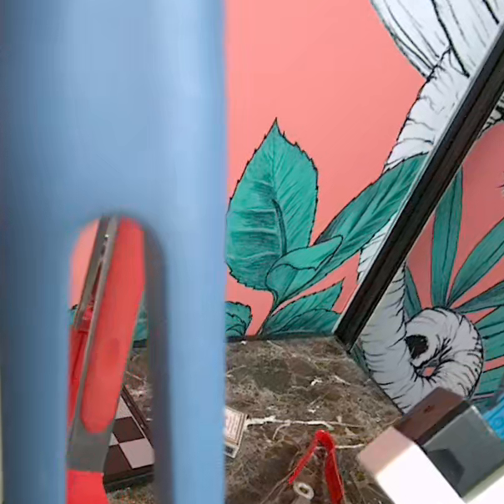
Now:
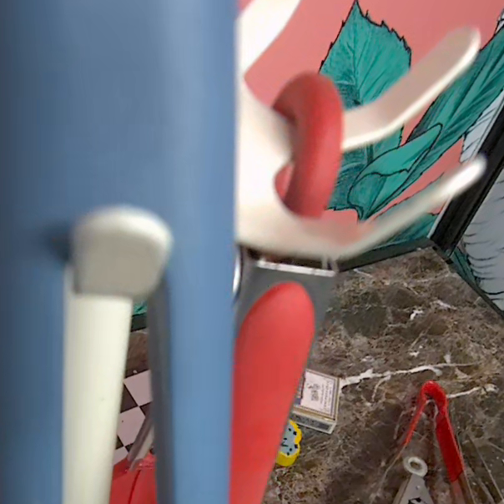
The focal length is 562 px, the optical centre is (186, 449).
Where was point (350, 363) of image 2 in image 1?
[257, 408]
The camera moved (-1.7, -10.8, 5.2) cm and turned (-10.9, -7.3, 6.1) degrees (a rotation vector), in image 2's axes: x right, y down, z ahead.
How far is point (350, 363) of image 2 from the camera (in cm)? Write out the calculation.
Same point in image 1: (257, 408)
Lens distortion: small
Without the rotation = (257, 408) rotated by (10.9, 7.3, -6.1) degrees = (324, 283)
Shift in y = 283 − 363 = -80 px
Pixels from centre = 283 − 449 = -166 px
Depth = (focal length × move down − pixels from centre × move ahead) / shift = (562 × (-10.8) − (-166) × 5.2) / (-80) = (-6069.6 − (-863.2)) / (-80) = -5206.4 / (-80) = 65.1 cm
